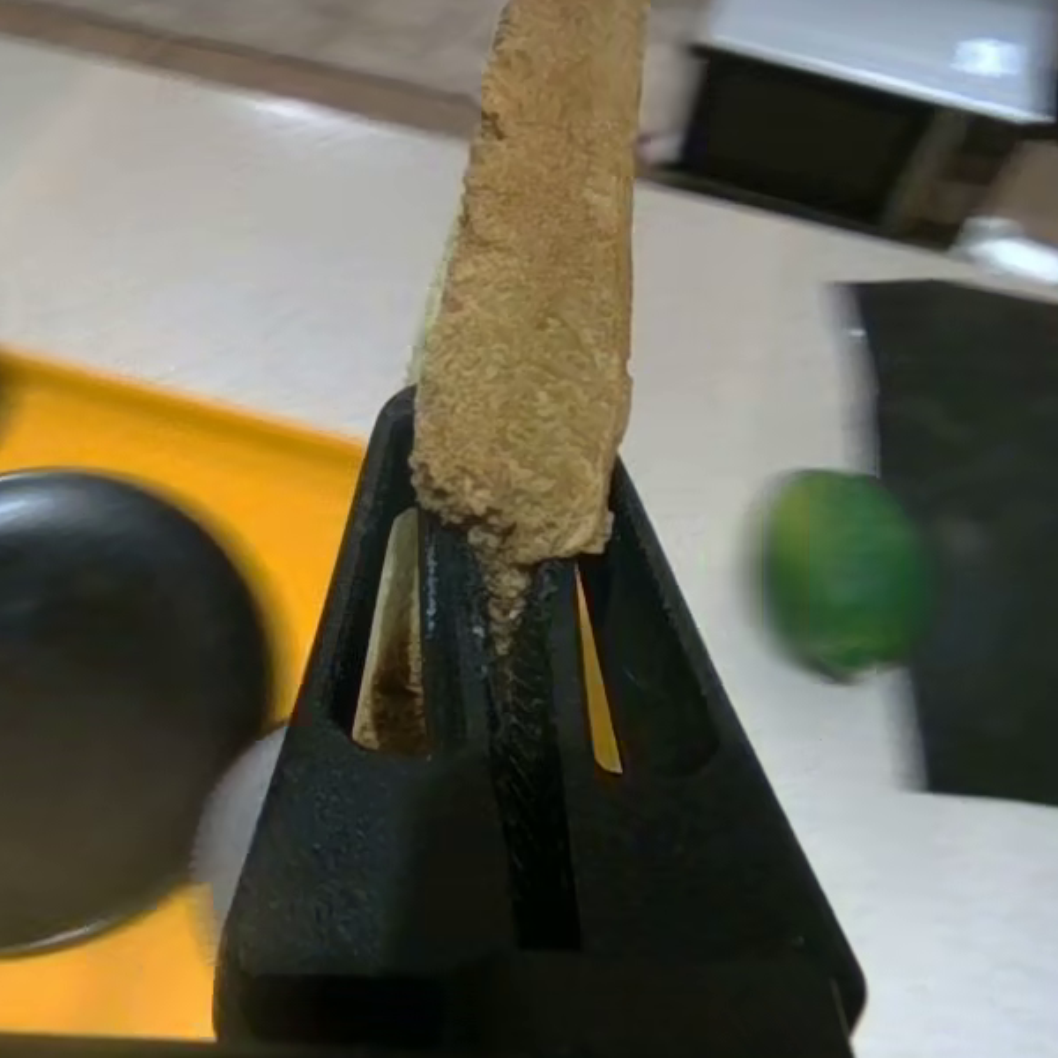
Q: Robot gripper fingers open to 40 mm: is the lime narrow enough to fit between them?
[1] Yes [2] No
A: 2
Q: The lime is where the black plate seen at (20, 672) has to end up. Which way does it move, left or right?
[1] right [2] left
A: 1
